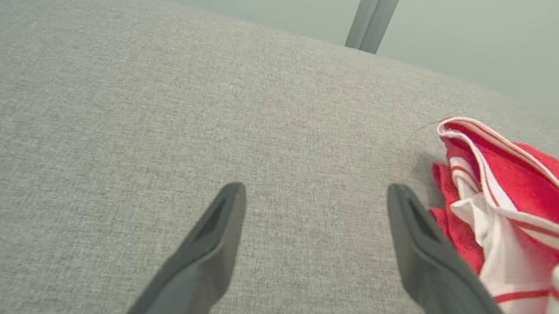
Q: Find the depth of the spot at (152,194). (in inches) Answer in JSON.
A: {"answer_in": 7.4}
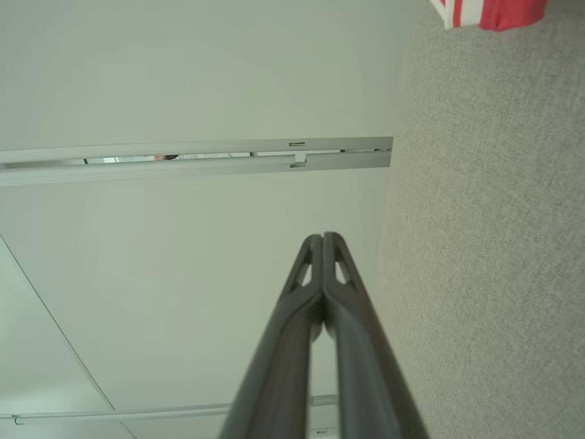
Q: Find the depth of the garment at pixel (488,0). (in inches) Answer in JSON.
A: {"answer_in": 4.9}
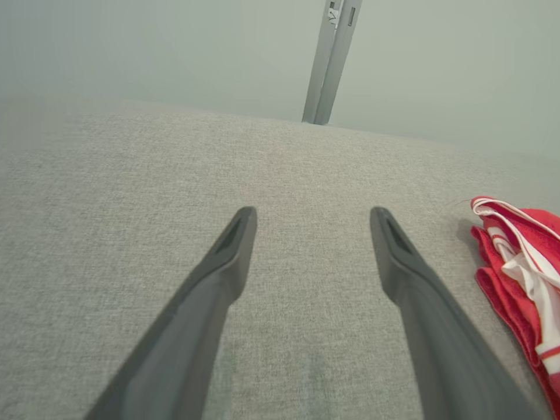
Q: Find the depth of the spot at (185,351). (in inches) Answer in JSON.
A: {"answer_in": 2.5}
